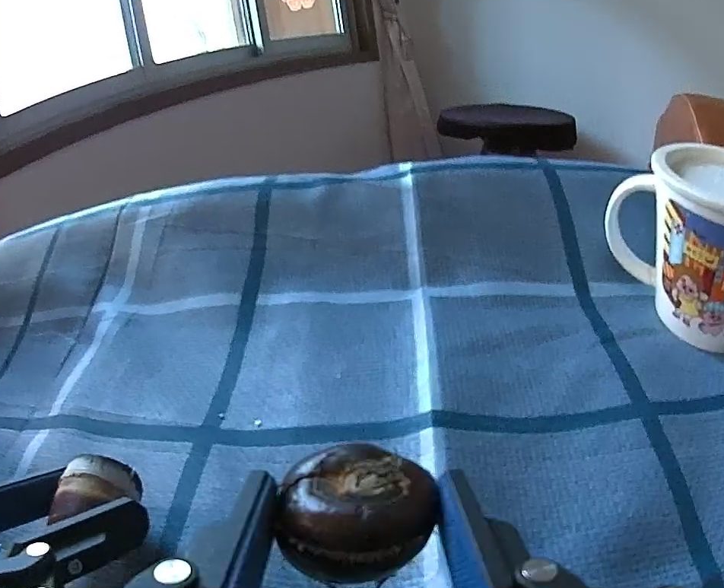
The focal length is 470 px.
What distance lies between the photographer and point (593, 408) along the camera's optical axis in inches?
7.44

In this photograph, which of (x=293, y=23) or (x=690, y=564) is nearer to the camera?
(x=690, y=564)

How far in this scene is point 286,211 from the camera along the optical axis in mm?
324

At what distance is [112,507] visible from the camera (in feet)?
0.41

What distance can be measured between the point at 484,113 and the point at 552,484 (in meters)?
2.06

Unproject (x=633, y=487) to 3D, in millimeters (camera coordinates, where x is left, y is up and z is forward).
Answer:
(-109, -72, 149)

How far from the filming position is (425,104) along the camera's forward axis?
229.8 cm

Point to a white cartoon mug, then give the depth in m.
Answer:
(721, 253), 0.179 m

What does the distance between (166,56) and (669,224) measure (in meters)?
1.62

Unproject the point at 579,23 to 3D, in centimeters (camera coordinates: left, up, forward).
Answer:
(-103.5, 135.0, 179.6)

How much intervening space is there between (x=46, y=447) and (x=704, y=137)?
1301mm

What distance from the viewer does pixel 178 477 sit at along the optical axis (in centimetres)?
18.1

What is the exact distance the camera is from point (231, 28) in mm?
1559

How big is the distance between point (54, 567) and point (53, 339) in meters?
0.25

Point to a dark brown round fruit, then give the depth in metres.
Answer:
(357, 513), 0.098 metres

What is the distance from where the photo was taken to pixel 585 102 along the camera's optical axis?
6.544ft

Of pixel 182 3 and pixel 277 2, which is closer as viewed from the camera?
pixel 182 3

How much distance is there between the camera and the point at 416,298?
10.86 inches

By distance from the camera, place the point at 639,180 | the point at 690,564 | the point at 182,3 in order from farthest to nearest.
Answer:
the point at 182,3 > the point at 639,180 > the point at 690,564
